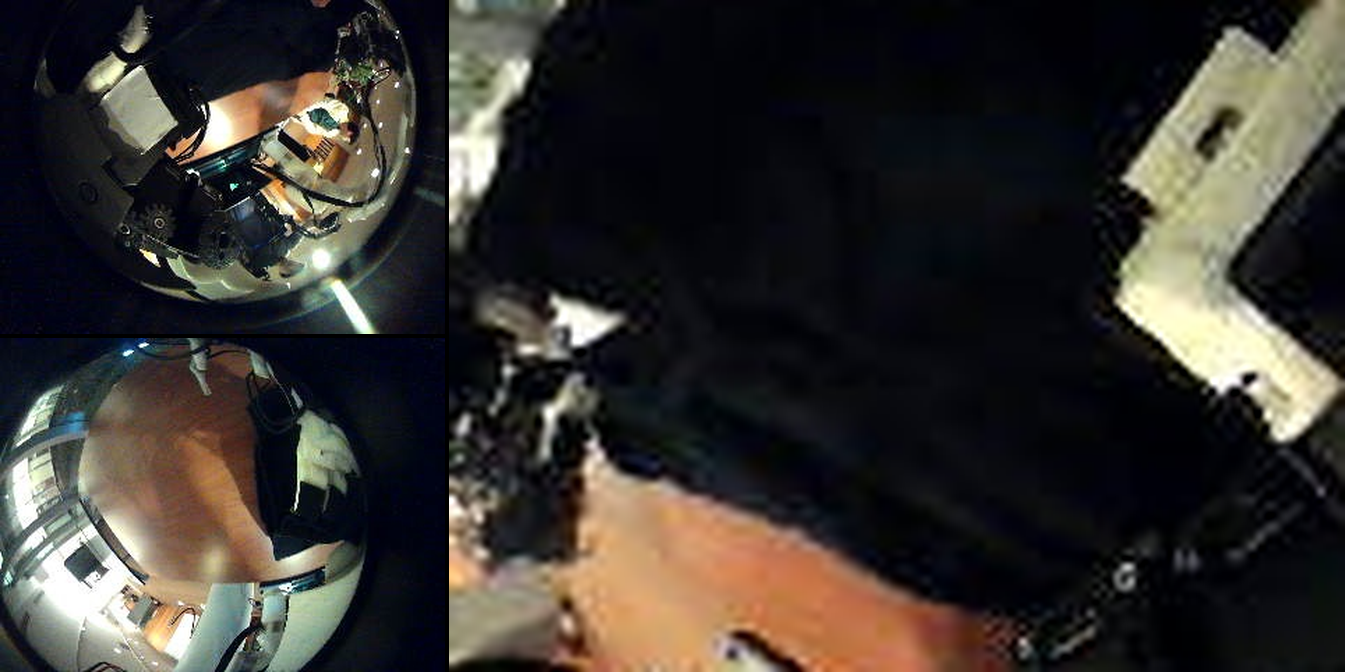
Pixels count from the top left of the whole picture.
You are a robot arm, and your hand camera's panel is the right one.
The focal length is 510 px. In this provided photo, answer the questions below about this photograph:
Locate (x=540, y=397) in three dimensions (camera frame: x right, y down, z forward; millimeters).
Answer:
(-232, 45, 303)

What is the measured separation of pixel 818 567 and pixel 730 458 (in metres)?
0.109

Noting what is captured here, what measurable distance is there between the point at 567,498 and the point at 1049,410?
32.0 centimetres

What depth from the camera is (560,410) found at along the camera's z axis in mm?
306

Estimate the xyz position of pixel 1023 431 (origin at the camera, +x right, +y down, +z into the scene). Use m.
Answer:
(0.045, 0.036, 0.186)

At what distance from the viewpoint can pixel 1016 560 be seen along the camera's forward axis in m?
0.202

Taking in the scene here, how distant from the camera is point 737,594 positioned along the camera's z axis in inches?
17.14

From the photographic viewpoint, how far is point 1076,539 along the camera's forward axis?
18.2cm

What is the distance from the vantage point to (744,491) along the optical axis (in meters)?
0.305

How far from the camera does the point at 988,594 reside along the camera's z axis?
8.51 inches

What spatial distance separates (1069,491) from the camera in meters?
0.179

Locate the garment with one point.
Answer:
(887, 111)

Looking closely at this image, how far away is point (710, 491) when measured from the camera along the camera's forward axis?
1.139 ft
